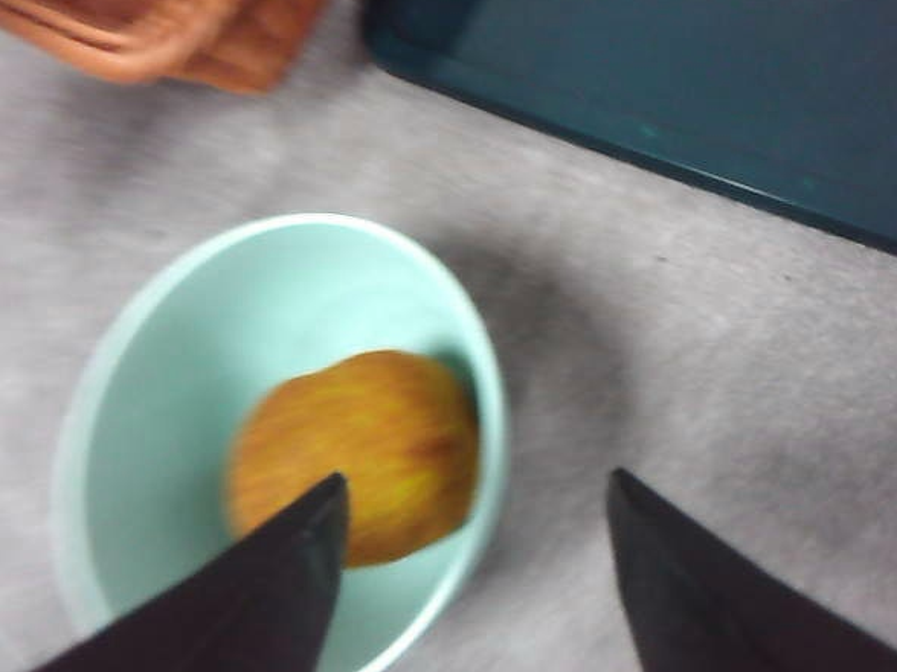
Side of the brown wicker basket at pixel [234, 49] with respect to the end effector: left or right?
Left

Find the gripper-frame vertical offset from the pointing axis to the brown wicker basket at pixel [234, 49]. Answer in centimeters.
Up by 7.6 cm

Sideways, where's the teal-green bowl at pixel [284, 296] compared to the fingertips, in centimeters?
Left by 5.7 cm

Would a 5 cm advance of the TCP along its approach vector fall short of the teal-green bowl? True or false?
True

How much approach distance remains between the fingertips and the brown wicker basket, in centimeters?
Approximately 15.7 cm

